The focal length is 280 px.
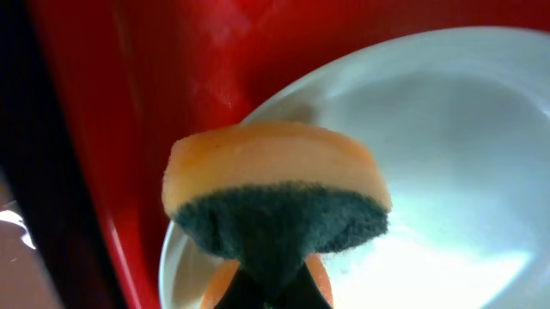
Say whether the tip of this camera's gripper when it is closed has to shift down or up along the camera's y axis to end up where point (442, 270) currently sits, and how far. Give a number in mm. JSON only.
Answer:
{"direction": "down", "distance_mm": 21}

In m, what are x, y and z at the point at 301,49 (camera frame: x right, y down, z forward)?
(0.008, -0.033, 0.088)

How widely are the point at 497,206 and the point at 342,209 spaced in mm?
89

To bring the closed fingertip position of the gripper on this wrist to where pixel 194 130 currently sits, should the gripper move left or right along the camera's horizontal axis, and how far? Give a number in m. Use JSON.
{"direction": "left", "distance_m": 0.026}

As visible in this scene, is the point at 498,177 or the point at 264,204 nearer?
the point at 264,204

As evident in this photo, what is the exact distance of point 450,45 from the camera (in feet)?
0.28

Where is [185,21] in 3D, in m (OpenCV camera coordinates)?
(-0.027, -0.039, 0.082)

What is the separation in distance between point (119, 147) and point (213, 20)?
0.05 meters

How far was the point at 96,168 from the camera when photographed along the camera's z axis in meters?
0.09

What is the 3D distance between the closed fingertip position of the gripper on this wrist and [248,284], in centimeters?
3.2

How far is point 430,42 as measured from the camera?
3.35 inches

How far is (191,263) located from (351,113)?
8.5 cm

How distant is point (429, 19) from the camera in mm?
87

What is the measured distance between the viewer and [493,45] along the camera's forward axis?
8.7 cm

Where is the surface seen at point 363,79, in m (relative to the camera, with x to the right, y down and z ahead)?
(0.029, -0.025, 0.091)

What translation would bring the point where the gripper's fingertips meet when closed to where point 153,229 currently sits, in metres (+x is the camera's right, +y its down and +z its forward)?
(-0.046, -0.005, 0.013)

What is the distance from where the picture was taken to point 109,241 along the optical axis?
106 mm

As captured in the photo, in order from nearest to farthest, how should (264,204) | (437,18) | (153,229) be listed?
(264,204)
(437,18)
(153,229)

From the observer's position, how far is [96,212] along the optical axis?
101mm

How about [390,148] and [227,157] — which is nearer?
[227,157]

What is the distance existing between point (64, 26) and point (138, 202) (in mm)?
60

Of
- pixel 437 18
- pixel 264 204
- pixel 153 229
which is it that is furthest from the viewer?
pixel 153 229

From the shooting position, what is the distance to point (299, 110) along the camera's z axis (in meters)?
0.09

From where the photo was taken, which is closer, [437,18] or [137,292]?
[437,18]

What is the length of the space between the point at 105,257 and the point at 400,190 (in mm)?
120

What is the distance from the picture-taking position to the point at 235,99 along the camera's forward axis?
92mm

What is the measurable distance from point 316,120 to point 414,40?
38mm
